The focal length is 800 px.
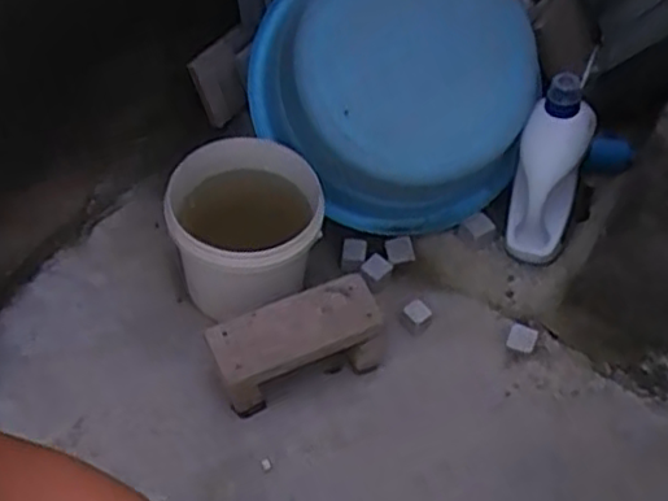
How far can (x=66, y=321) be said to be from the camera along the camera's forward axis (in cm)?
141.3

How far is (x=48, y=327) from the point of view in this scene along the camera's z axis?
4.583 feet

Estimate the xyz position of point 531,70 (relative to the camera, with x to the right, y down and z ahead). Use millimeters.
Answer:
(342, -312, 1397)

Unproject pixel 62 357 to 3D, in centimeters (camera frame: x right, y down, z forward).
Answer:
(-46.7, 18.4, 137.4)

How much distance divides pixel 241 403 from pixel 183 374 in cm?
11.9

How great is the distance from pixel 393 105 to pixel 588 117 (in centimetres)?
32.7

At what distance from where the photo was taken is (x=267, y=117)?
4.695ft

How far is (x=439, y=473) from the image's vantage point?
130.9 centimetres

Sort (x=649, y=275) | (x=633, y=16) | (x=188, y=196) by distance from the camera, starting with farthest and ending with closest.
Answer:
1. (x=633, y=16)
2. (x=188, y=196)
3. (x=649, y=275)

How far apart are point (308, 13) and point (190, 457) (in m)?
0.76

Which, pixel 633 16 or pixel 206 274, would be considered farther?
pixel 633 16

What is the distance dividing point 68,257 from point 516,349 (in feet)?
2.75

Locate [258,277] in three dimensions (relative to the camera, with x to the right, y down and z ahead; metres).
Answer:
(-0.124, 0.044, 1.320)

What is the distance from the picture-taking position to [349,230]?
1485 mm

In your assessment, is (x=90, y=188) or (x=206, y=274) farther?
(x=90, y=188)

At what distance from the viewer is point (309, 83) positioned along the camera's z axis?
1345 millimetres

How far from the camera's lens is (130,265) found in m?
1.50

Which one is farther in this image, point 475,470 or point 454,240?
point 454,240

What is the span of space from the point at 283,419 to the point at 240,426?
0.241ft

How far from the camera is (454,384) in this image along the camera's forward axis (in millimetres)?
1403

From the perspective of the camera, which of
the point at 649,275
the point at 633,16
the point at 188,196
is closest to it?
the point at 649,275

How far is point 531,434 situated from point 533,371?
10.9 cm

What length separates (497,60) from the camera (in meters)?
1.39
